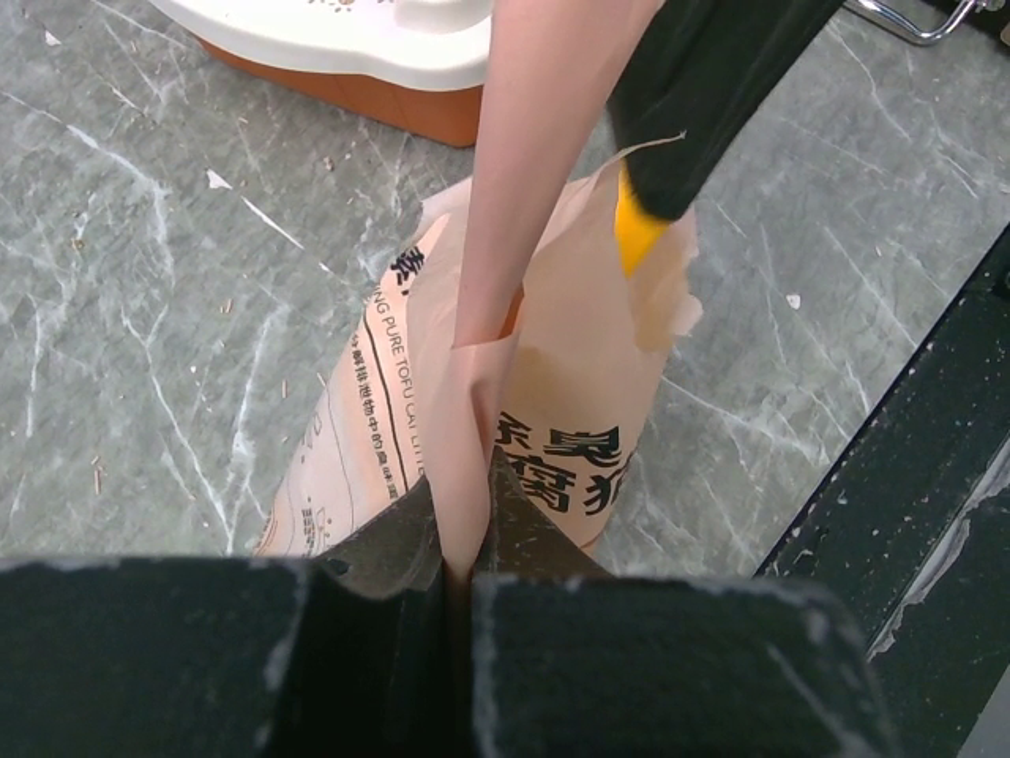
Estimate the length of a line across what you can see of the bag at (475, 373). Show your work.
True span ≈ 8.9 cm
Edges: (362, 322), (635, 446)
Span in pixels = √((635 − 362)² + (446 − 322)²) = 300 px
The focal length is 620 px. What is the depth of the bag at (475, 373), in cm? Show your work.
Depth = focal length × true span ÷ span in pixels = 620 × 8.9 ÷ 300 = 18.4 cm
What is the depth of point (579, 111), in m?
0.068
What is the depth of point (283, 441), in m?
0.360
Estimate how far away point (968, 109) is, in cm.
41.6
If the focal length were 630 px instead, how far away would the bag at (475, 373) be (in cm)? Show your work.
Depth = focal length × true span ÷ span in pixels = 630 × 8.9 ÷ 300 = 18.7 cm
